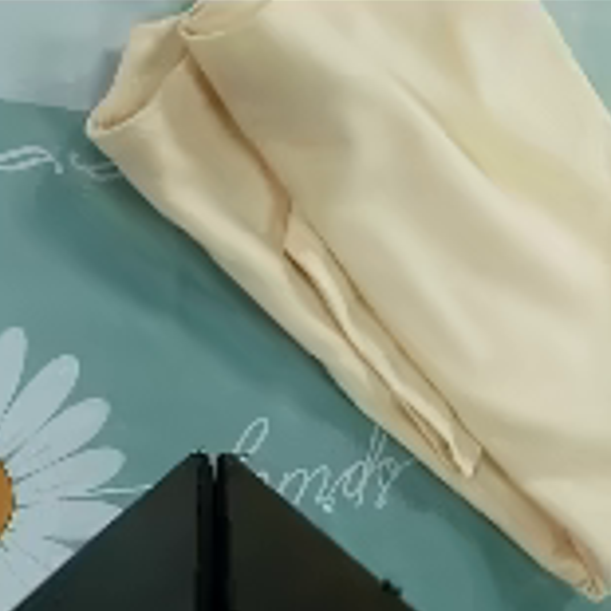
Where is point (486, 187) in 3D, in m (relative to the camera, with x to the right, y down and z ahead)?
(0.071, -0.046, 0.381)

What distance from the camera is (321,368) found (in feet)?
1.267

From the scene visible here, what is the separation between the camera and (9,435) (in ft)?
0.999

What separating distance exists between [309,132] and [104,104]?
0.074 m

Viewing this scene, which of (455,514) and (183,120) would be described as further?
(455,514)

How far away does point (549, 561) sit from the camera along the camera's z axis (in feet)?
1.465

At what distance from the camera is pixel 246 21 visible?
1.079ft

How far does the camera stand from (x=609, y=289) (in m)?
0.434

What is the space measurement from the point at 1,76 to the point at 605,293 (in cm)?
27.1

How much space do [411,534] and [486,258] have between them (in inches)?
4.83

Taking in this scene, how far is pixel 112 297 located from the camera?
330mm

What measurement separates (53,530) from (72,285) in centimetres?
8.3

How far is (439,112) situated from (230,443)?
0.154 m

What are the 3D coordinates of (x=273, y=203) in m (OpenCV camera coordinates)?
(-0.012, -0.039, 0.363)

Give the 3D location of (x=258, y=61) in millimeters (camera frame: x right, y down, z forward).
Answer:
(-17, -85, 333)

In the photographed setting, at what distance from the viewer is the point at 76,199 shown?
1.061 feet

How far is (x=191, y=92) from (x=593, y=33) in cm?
24.4

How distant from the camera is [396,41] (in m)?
0.373

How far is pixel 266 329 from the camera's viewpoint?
14.54 inches

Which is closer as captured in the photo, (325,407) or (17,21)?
(17,21)
